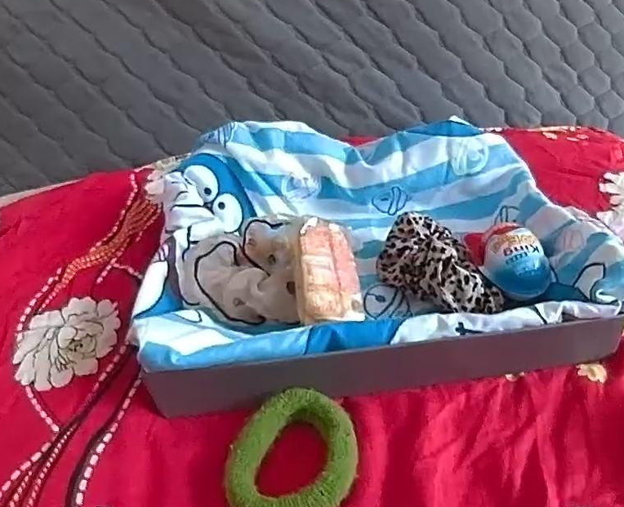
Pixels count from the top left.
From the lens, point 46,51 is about 23.2 inches away.
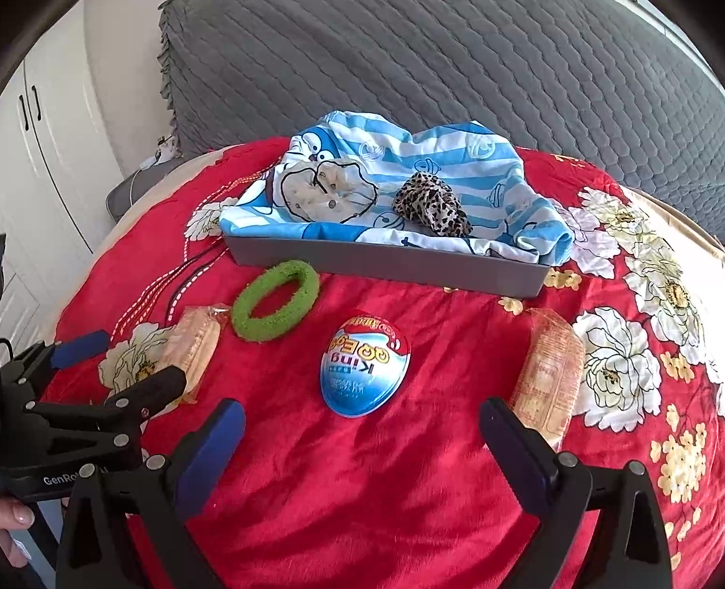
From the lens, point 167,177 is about 22.0 inches away.
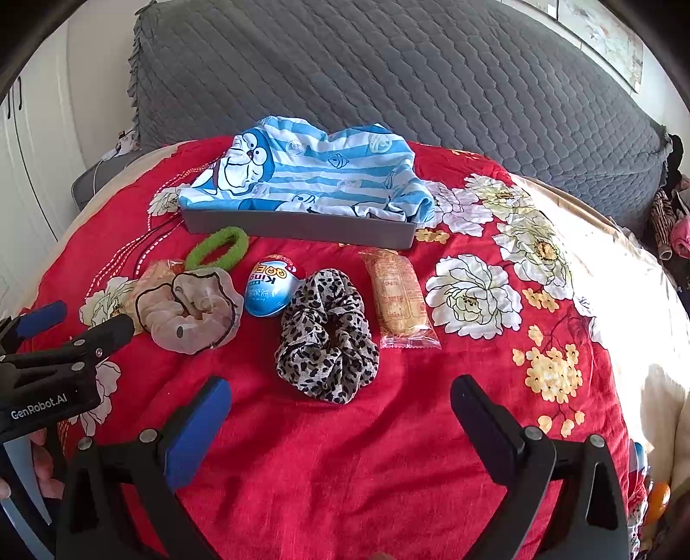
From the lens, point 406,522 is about 5.0 inches away.
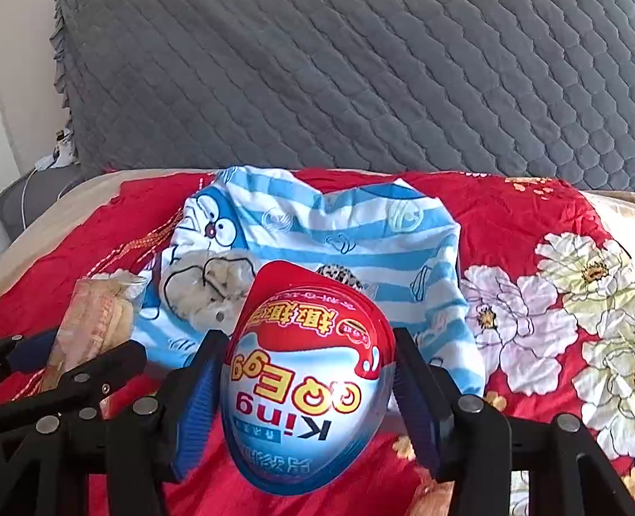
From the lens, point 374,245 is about 14.8 inches away.
